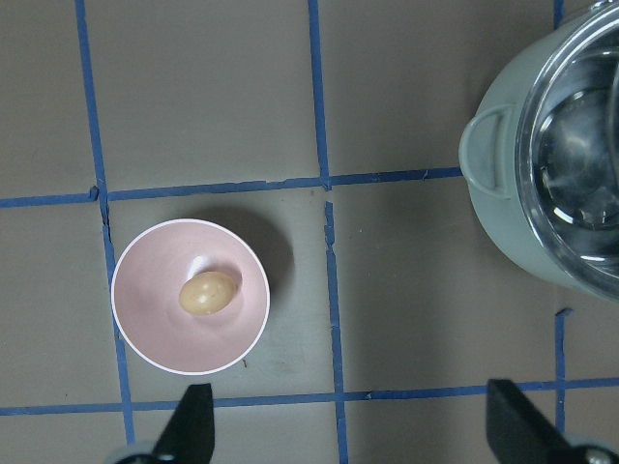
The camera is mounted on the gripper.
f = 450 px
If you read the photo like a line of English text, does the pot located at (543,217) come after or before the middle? After.
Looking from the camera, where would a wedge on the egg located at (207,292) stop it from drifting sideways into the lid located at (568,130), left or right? Right.
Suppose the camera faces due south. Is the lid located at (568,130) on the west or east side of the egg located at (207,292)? West.
